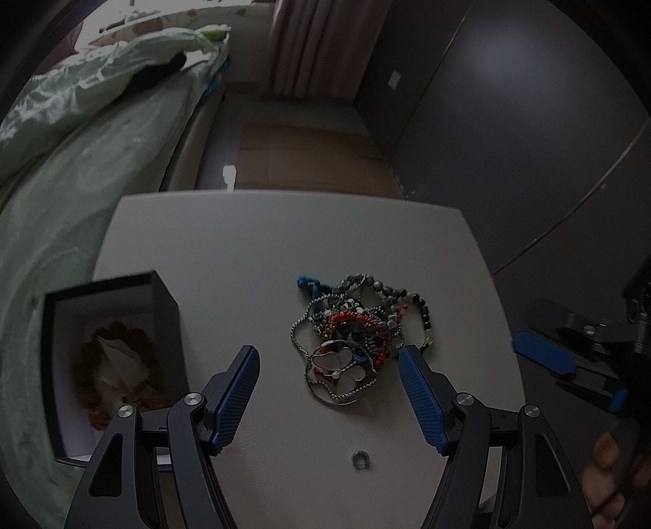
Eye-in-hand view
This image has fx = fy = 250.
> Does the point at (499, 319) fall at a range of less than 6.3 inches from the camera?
No.
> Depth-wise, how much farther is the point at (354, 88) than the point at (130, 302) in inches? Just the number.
41.3
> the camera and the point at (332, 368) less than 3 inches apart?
No.
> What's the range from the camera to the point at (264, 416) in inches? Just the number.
6.0
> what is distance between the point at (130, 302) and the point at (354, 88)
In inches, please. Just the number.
63.5
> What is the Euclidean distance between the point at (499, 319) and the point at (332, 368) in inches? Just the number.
8.2
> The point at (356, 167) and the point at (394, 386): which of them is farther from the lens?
point at (356, 167)
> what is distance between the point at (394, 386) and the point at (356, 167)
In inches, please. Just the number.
39.8
